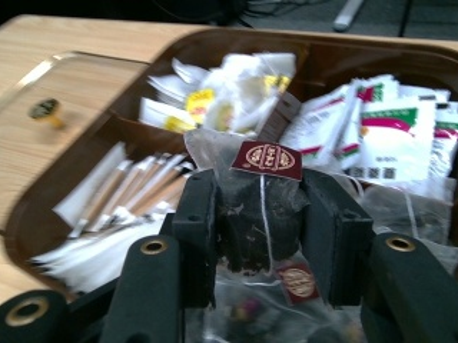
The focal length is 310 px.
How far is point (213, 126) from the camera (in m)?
0.236
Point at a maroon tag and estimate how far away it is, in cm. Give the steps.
Pixel: (264, 157)
Opposite edges: (238, 153), (300, 164)
Span in the image = √((300 − 238)² + (164 − 153)²) = 63 px
Actual span ≈ 2.0 cm
Depth = focal length × actual span ÷ span in the image = 310 × 2.0 ÷ 63 = 9.8 cm
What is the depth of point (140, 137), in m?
0.254
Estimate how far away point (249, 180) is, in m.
0.091
